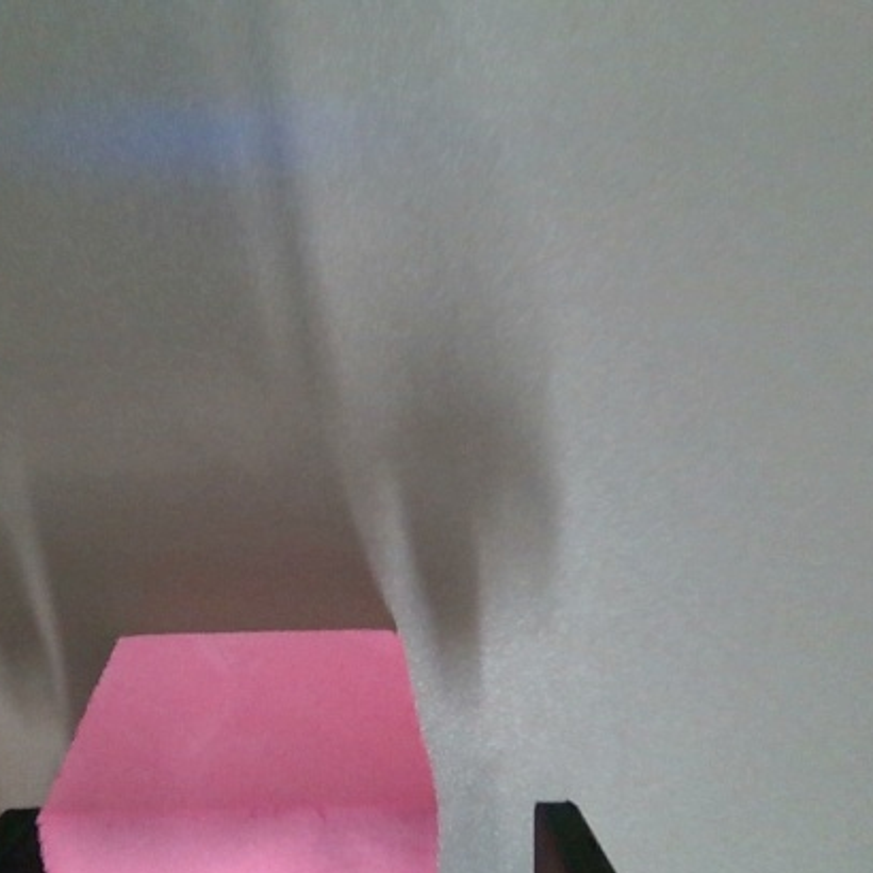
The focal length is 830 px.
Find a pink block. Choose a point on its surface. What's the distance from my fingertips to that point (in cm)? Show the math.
Where the fingertips would meet: pixel (293, 814), depth ≈ 16.4 cm
Pink block: pixel (241, 814), depth ≈ 11.7 cm
Forward = object depth - fingertip depth = 11.7 - 16.4 = -4.7 cm
Right of the fingertips ≈ -0.4 cm
Down from the fingertips ≈ -1.7 cm
Straight-line distance = √(forward² + right² + down²) = √((-4.7)² + (-0.4)² + (-1.7)²) = 5.0 cm
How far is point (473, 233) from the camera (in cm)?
15.7
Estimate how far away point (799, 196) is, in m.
0.157
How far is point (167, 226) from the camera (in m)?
0.155
